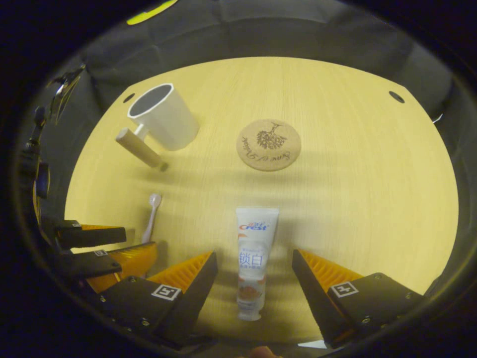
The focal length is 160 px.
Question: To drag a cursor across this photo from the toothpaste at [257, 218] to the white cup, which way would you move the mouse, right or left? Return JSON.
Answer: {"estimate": "left"}

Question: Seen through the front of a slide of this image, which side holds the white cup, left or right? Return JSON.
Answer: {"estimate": "left"}

